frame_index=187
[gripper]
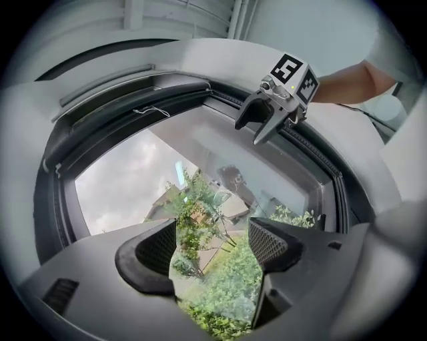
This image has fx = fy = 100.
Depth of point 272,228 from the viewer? Roughly 67 mm.
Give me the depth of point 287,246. Roughly 43 mm.
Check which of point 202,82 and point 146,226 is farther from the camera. Point 202,82.
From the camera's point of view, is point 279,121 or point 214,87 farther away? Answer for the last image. Point 214,87.
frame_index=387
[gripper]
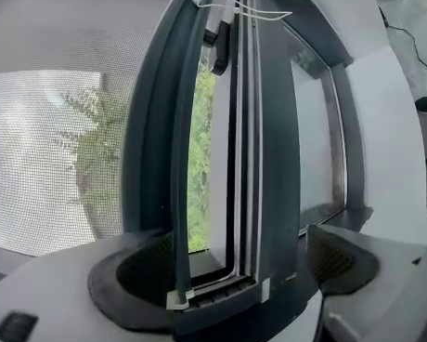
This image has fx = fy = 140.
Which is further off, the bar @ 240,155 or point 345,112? Point 345,112.
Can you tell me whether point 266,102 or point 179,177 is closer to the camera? Point 179,177.
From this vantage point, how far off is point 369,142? Roughly 380 mm.
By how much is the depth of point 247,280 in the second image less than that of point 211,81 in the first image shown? 313 mm.
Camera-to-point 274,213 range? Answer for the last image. Roughly 138 mm.
